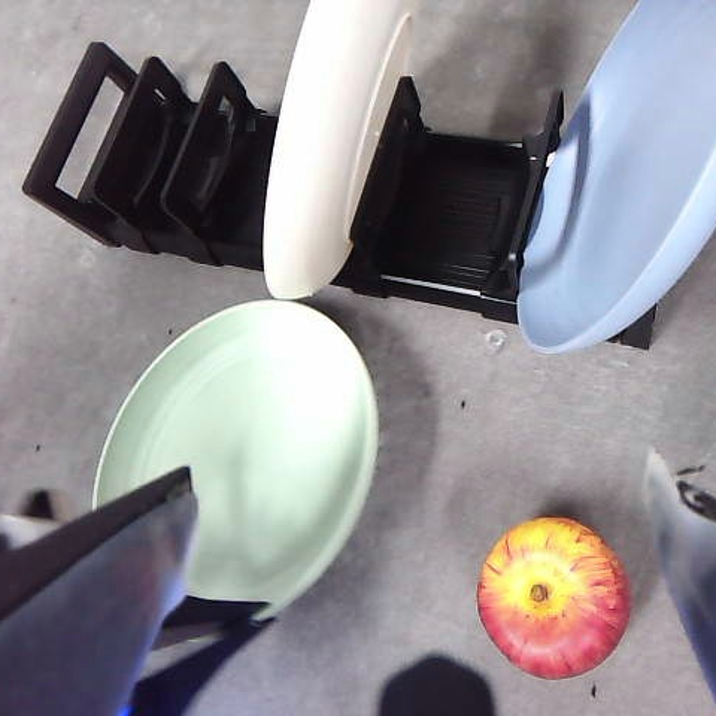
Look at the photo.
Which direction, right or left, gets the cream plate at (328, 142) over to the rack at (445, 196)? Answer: Right.
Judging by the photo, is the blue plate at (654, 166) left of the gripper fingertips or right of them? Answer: Right.
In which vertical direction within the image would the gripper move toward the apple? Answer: Down.
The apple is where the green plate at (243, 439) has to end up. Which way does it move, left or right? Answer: Right.
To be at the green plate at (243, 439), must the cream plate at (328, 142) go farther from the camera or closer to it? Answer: Farther.
